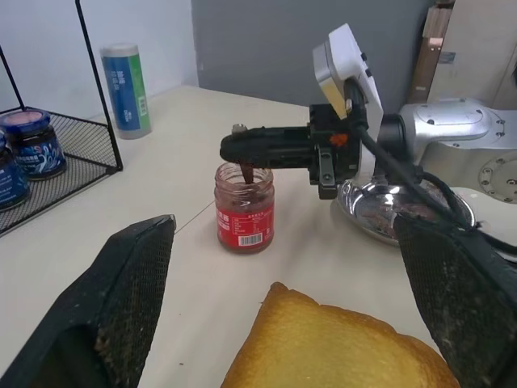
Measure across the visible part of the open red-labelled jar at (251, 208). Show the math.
Actual size ~ 5.6 cm
Endpoints: (216, 208), (274, 208)
Apparent size = 274 - 216 = 58 px
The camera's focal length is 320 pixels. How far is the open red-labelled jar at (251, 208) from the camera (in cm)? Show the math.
Depth = focal length * actual size / apparent size = 320 * 5.6 / 58 = 30.9 cm
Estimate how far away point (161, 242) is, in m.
0.087
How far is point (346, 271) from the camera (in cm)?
30.7
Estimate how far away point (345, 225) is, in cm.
36.6
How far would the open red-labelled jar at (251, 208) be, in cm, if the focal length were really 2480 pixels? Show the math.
Depth = focal length * actual size / apparent size = 2480 * 5.6 / 58 = 239.4 cm
